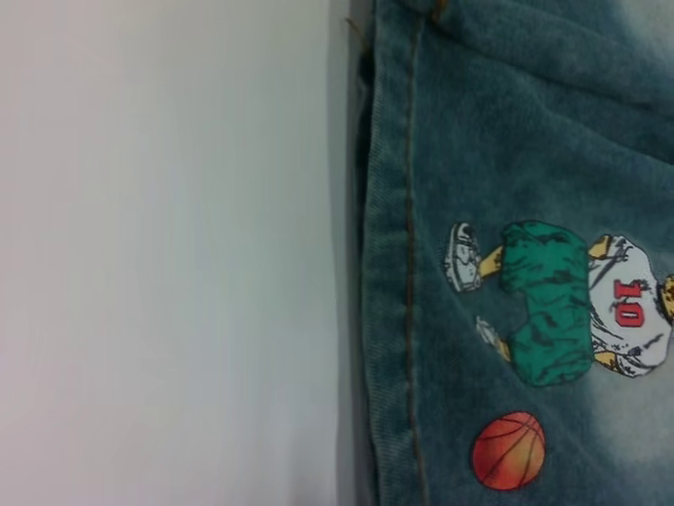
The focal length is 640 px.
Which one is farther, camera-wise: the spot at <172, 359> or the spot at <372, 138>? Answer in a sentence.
Comparing how far the spot at <172, 359> and the spot at <372, 138> are from the camera, the farther is the spot at <372, 138>.
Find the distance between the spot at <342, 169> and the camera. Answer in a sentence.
The range from the camera to the spot at <342, 169> is 19.1 cm.
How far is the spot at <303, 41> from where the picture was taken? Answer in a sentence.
The spot at <303, 41> sits 18.7 cm from the camera.
